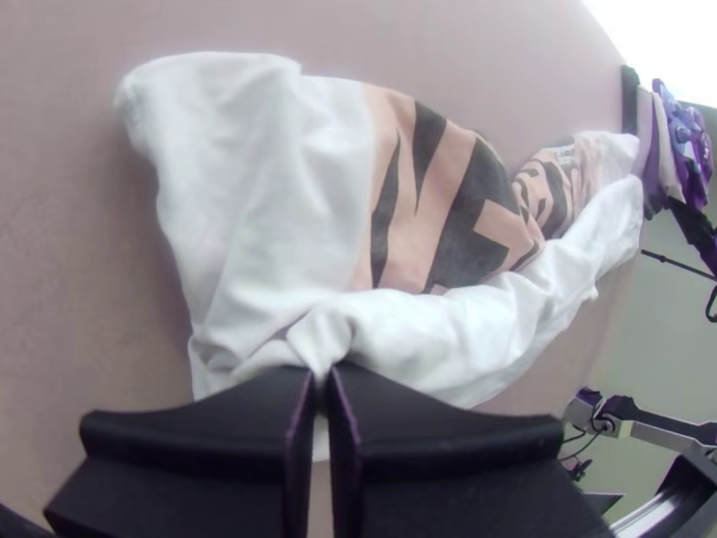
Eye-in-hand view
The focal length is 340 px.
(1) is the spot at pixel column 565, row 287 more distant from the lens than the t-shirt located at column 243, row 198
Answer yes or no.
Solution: yes
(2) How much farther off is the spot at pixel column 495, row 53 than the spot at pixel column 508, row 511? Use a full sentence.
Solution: Behind the spot at pixel column 508, row 511, at a greater camera distance, sits the spot at pixel column 495, row 53, by 0.168 m.
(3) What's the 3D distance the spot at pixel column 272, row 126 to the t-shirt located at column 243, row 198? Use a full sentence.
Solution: The spot at pixel column 272, row 126 and the t-shirt located at column 243, row 198 are 0.026 m apart.
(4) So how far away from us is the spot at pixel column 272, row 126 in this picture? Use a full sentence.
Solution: From where the picture was taken, the spot at pixel column 272, row 126 is about 0.103 m away.
